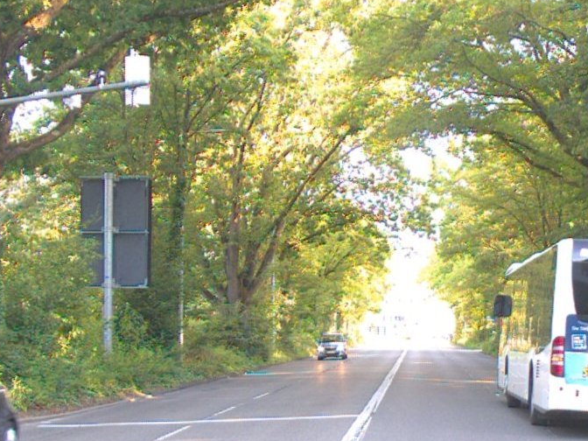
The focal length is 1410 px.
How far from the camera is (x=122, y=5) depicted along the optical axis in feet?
103

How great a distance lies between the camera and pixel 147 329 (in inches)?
1705

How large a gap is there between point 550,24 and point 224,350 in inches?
900

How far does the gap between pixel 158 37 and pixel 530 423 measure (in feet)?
49.0

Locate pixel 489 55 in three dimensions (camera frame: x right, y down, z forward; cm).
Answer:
(536, -432, 3880)

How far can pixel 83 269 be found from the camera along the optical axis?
3386 cm

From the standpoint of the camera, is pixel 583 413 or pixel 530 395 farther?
pixel 530 395

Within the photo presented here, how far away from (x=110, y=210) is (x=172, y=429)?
17443 millimetres

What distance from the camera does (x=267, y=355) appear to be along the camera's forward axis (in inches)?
2710

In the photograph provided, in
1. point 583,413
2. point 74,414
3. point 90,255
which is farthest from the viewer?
point 90,255

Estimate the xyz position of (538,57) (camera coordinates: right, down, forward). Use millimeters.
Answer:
(7909, -5028, 45512)

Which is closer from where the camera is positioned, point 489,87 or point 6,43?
point 6,43

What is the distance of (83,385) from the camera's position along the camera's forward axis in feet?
106

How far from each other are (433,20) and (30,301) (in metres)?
18.1

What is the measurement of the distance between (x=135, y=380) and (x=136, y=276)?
418 cm

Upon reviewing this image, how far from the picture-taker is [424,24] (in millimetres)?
45334

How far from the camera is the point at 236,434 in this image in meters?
22.1

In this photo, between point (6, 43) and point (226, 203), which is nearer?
point (6, 43)

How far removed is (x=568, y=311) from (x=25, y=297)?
51.9 ft

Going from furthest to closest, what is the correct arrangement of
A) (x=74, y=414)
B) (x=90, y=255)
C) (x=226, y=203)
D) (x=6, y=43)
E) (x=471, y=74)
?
(x=226, y=203)
(x=471, y=74)
(x=90, y=255)
(x=6, y=43)
(x=74, y=414)

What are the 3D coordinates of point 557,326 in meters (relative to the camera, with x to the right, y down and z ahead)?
(3.85, 1.47, 20.34)

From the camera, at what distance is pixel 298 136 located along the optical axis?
68347 mm

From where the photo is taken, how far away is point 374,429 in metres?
21.7
